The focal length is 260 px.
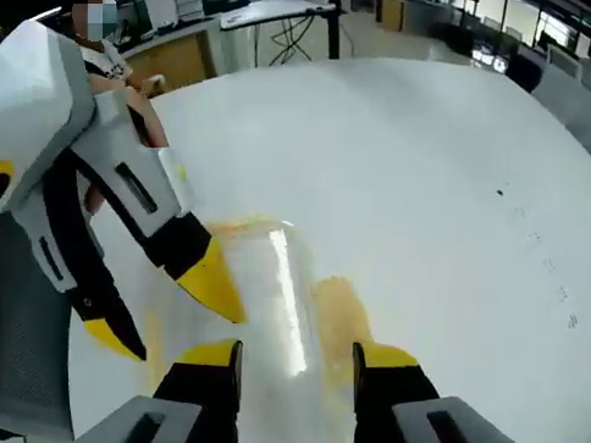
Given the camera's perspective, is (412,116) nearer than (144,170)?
No

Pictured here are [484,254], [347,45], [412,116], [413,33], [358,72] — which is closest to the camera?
[484,254]

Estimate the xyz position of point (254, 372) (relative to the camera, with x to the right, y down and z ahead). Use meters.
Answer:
(-0.033, 0.124, 0.185)

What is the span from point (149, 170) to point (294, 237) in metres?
0.180

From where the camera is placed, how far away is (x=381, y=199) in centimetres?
28.1

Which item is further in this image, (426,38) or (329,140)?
(426,38)

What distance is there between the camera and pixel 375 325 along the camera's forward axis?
0.201 metres

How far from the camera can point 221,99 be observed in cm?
46.4

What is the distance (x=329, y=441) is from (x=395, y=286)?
14.8 centimetres

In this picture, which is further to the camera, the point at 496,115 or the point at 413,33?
the point at 413,33

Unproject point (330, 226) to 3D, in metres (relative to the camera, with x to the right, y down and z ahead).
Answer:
(0.036, 0.005, 0.265)

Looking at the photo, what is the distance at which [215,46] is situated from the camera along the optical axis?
158.9 centimetres

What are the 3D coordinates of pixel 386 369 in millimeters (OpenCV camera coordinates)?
(32, 51, 76)

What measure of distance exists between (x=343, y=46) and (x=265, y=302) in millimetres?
3444

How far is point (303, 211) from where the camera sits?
0.278 metres

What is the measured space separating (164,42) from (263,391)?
82.38 inches

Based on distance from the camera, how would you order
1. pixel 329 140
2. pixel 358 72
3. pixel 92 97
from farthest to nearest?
1. pixel 358 72
2. pixel 329 140
3. pixel 92 97

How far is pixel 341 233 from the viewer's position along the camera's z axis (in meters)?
0.259

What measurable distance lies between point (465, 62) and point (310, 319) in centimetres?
439.5

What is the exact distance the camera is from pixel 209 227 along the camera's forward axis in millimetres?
274

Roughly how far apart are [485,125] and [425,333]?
1.414 ft

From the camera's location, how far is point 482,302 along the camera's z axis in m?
0.198

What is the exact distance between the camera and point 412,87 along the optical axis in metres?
0.463
